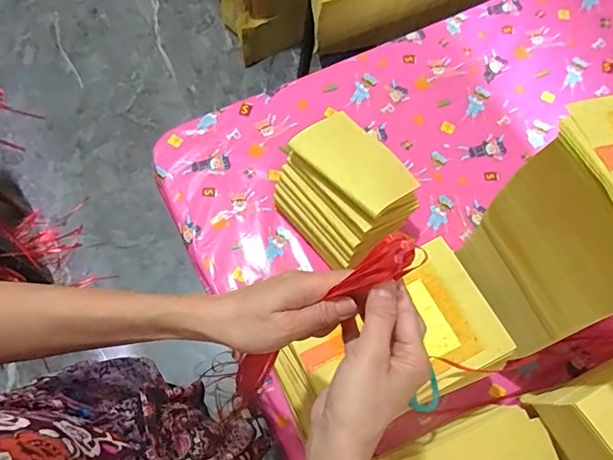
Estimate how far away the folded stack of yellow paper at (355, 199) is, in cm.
67.3
